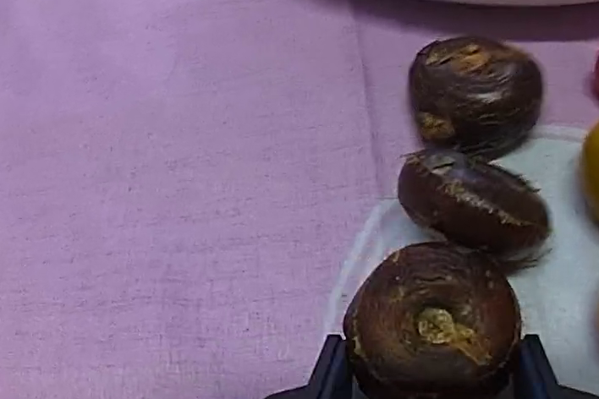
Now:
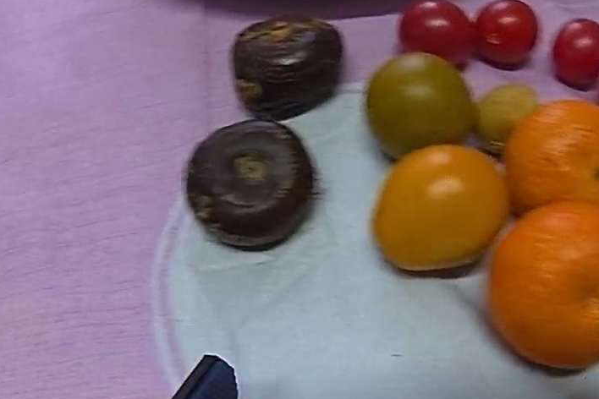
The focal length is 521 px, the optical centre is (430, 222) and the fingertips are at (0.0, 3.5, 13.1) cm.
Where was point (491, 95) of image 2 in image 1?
out of view
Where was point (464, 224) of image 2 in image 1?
out of view
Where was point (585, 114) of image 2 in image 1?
out of view
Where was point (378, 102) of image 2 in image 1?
out of view
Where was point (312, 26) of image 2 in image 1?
[510, 56]
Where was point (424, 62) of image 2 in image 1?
out of view
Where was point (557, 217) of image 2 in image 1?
out of view
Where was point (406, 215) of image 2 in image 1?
out of view
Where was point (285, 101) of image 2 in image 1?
[483, 144]
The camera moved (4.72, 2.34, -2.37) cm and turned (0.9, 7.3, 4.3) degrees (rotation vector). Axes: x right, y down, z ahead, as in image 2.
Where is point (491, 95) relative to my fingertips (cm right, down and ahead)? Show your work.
Same point in image 1: out of view, so can't triangulate
Depth ~ 18.1 cm
Right of the camera = (x - centre x) * depth / focal length = (491 - 430) * 18.1 / 521 = 2.1 cm
Down from the camera = (y - centre y) * depth / focal length = (95 - 222) * 18.1 / 521 = -4.4 cm
From the fingertips = (right, down, depth) - fingertips = (2.1, -4.4, 18.1) - (0.0, 3.5, 13.1) = (2.1, -7.9, 5.0) cm
Between the fingers? no
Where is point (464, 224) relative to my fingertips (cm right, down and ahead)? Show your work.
Same point in image 1: out of view, so can't triangulate
Depth ~ 14.3 cm
Right of the camera = (x - centre x) * depth / focal length = (464 - 430) * 14.3 / 521 = 0.9 cm
Down from the camera = (y - centre y) * depth / focal length = (224 - 222) * 14.3 / 521 = 0.1 cm
From the fingertips = (right, down, depth) - fingertips = (0.9, 0.1, 14.3) - (0.0, 3.5, 13.1) = (0.9, -3.4, 1.2) cm
Between the fingers? no
